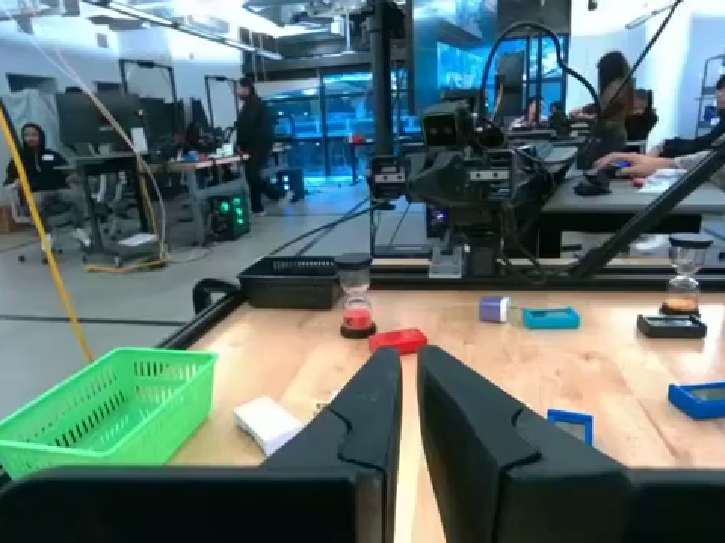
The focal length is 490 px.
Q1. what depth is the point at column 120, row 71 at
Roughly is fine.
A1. Roughly 469 centimeters

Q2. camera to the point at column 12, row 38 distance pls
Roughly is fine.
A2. Roughly 445 centimeters

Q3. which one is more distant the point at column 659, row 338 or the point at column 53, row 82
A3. The point at column 53, row 82

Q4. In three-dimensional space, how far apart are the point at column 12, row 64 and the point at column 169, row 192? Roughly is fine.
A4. Roughly 193 centimeters

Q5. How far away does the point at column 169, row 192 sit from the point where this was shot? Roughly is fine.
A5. Roughly 439 centimeters

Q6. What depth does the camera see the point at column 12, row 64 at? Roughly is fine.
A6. Roughly 447 centimeters

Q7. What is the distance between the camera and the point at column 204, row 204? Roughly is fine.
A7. Roughly 435 centimeters

